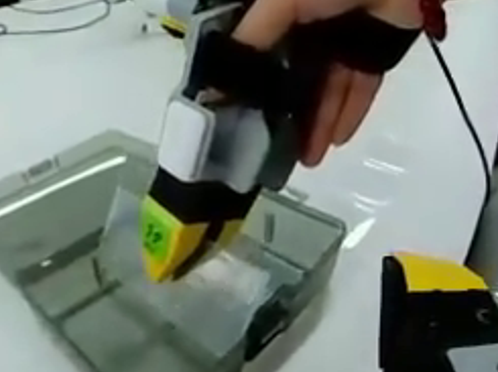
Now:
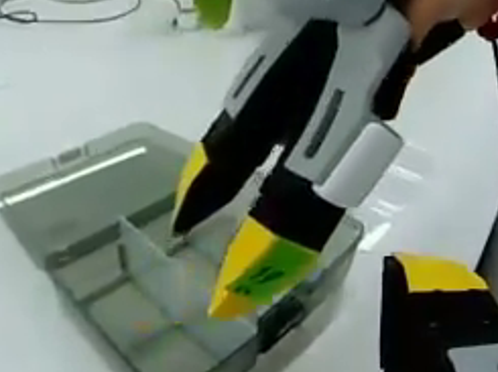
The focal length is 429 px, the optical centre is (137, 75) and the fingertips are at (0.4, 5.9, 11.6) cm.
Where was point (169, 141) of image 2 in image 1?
[141, 148]
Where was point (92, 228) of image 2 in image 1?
[64, 242]
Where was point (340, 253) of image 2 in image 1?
[322, 252]
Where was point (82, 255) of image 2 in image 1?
[54, 269]
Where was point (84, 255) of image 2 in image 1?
[56, 269]
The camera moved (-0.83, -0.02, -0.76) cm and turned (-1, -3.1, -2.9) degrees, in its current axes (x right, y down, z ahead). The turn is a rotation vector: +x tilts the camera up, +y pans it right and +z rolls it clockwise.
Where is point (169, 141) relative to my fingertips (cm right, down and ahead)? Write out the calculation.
Match in image 1: (141, 148)
Lens distortion: small
Without the rotation = (141, 148) rotated by (1, 3.1, 2.9) degrees = (161, 141)
Disparity in x = 161 - 169 = -8 px, too small to triangulate
Depth by eye ≈ 37.0 cm
Right of the camera = (x - centre x) · depth / focal length = (169 - 137) · 37.0 / 429 = 2.8 cm
Down from the camera = (y - centre y) · depth / focal length = (141 - 75) · 37.0 / 429 = 5.7 cm
Offset = (right, down, depth) - fingertips = (2.8, 5.7, 37.0) - (0.4, 5.9, 11.6) = (2.4, -0.2, 25.4) cm
Would closing now pinch that exact spot? no
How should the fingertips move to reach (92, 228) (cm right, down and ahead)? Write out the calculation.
Match in image 1: (64, 242)
Lens distortion: too large to triangulate
Depth by eye ≈ 27.5 cm
Right of the camera ≈ -3.0 cm
Down from the camera ≈ 10.3 cm
Offset = (right, down, depth) - fingertips = (-3.0, 10.3, 27.5) - (0.4, 5.9, 11.6) = (-3.4, 4.4, 15.9) cm
Would closing now pinch that exact spot? no
